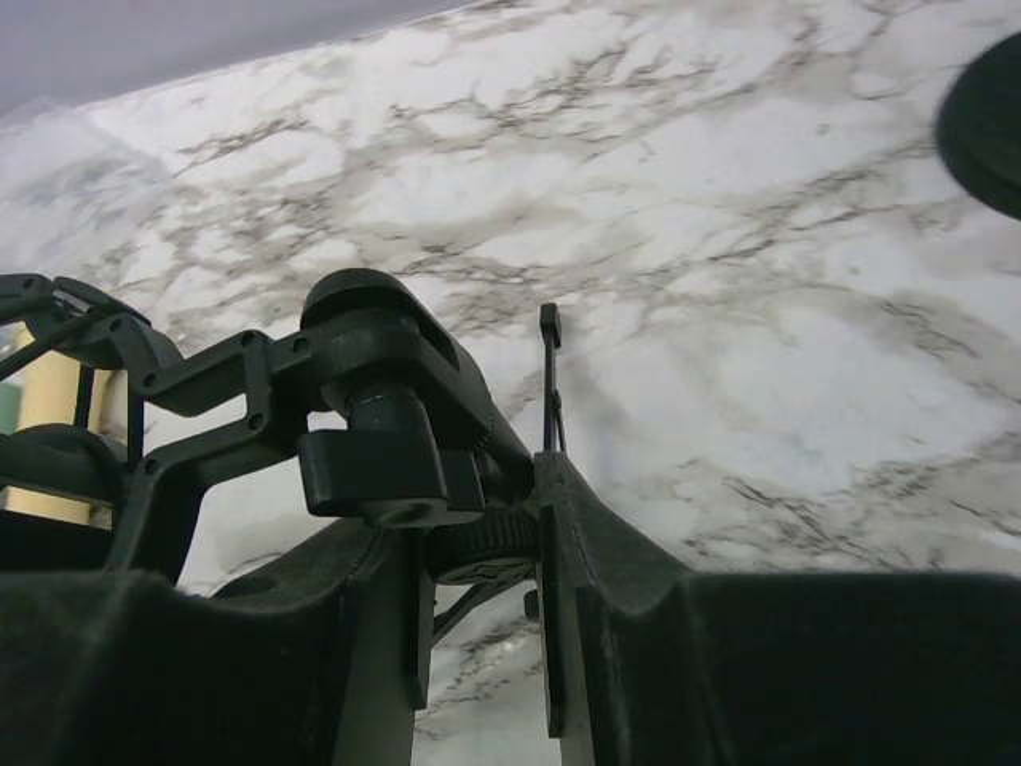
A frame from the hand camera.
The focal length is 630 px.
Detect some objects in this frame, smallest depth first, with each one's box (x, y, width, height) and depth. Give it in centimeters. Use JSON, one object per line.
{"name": "yellow object", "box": [6, 327, 106, 198], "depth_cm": 32.1}
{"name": "clear plastic bag", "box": [0, 99, 171, 177], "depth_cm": 44.6}

